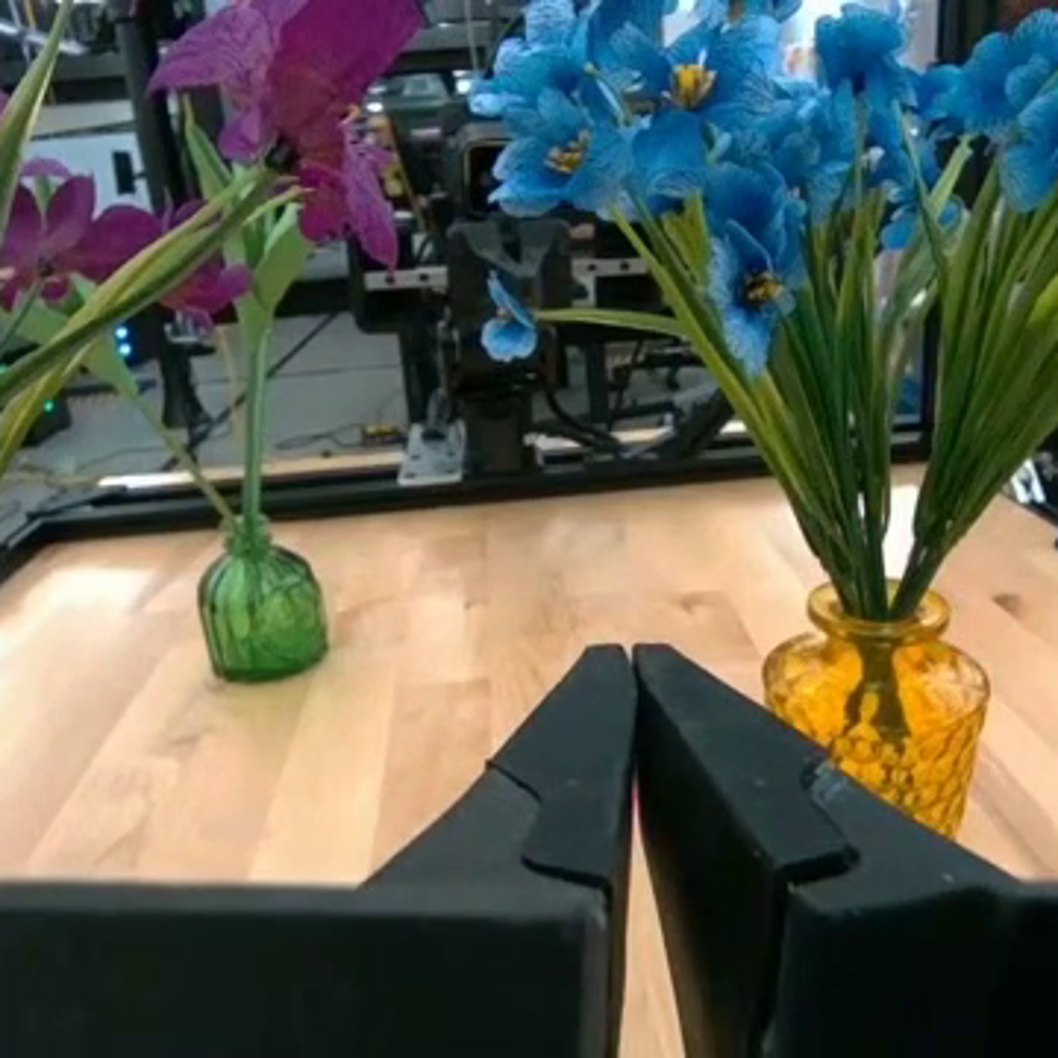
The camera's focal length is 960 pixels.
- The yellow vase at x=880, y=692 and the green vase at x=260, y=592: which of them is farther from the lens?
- The green vase sits farther back.
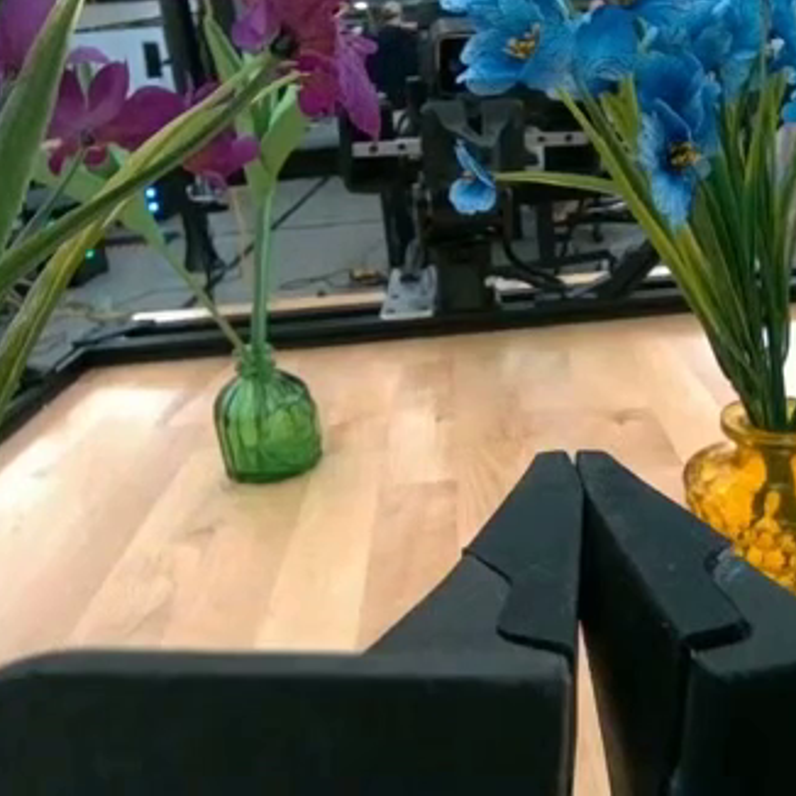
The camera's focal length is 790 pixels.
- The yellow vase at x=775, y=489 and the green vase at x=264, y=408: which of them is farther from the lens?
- The green vase sits farther back.
